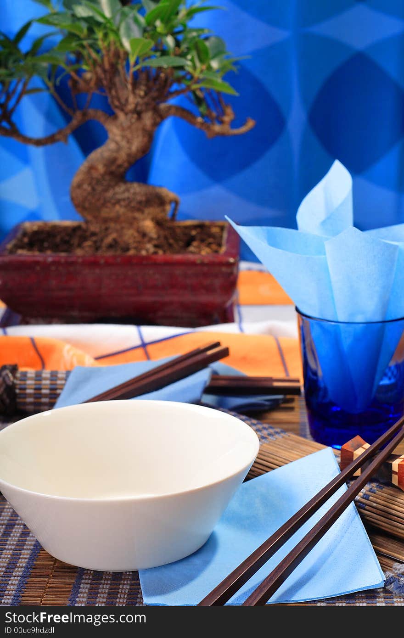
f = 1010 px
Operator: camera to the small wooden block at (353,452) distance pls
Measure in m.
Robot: 0.597 metres
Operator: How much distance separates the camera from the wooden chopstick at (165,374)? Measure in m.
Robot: 0.701 metres
